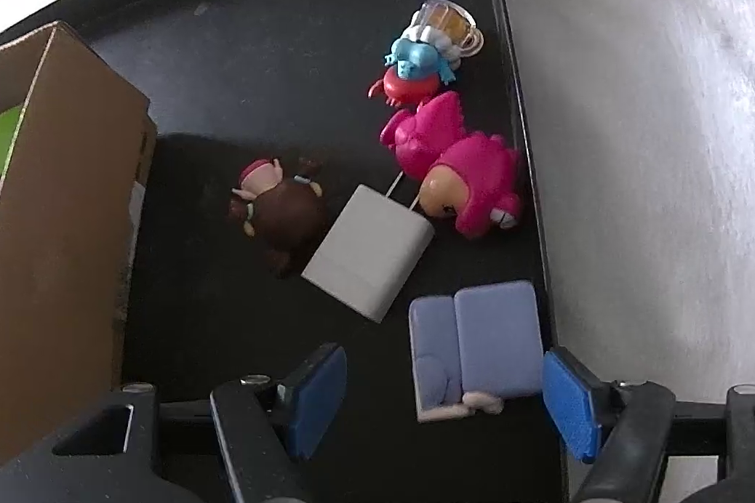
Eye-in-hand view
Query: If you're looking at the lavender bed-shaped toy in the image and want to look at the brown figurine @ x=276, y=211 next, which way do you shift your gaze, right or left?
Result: left
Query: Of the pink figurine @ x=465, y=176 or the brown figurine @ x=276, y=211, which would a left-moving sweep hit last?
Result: the brown figurine
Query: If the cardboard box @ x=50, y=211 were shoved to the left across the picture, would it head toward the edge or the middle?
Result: the edge
